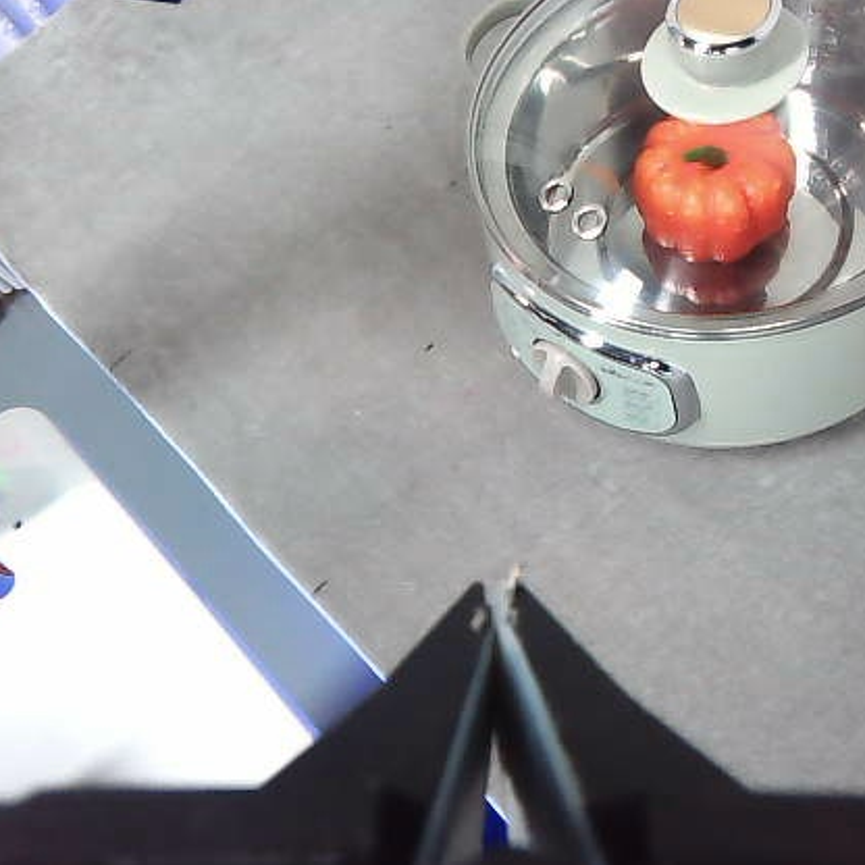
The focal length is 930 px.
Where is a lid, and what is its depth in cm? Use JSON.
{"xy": [843, 32], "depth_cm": 45.5}
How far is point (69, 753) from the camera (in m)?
0.506
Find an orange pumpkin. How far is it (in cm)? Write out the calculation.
Location: (714, 184)
Endpoints: (635, 193), (793, 186)
Size in pixels = sqrt((793 - 635)**2 + (193 - 186)**2) = 158 px
True size ~ 7.5 cm
Distance = focal length * true size / size in pixels = 930 * 7.5 / 158 = 44.1 cm
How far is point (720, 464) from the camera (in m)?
0.502
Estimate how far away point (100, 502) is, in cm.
57.2
